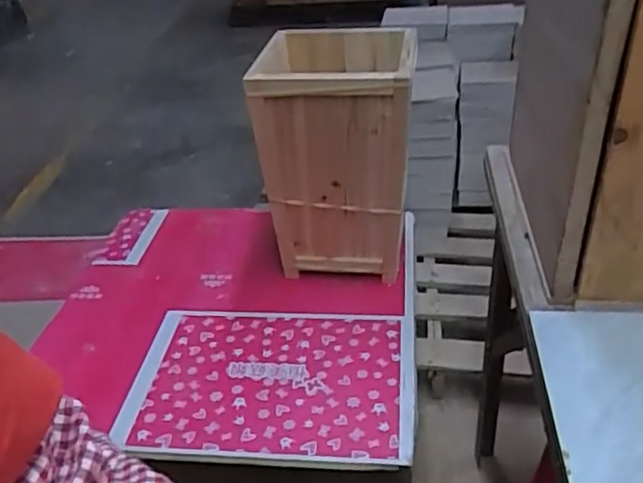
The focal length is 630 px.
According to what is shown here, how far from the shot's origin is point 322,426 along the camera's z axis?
86.3 centimetres

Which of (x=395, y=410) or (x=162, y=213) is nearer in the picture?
(x=395, y=410)

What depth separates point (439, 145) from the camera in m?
1.617

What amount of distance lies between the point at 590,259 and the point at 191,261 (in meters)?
0.794

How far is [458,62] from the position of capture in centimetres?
173.1

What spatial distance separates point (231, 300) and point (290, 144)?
1.023ft

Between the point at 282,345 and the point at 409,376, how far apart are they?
0.680 ft

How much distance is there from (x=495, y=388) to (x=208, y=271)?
0.599 m

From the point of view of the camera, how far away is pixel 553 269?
632mm

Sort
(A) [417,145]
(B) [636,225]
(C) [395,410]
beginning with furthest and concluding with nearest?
(A) [417,145] → (C) [395,410] → (B) [636,225]

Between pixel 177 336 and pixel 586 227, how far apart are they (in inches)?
27.05

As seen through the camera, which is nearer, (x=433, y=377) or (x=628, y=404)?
(x=628, y=404)

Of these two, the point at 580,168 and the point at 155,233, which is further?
the point at 155,233

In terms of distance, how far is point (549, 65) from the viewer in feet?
2.548

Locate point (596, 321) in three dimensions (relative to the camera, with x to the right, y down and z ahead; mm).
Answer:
(261, 76, 596)

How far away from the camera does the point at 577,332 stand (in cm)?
58.1

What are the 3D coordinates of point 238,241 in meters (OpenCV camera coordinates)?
(-0.166, 0.001, 1.255)

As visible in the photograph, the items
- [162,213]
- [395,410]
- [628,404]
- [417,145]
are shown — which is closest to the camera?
[628,404]

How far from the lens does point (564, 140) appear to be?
0.636 metres

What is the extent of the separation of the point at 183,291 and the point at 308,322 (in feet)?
0.913

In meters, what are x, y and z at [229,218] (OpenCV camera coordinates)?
(-0.191, -0.048, 1.309)

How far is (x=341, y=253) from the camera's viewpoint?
110.0 centimetres

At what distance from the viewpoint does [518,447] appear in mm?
1439
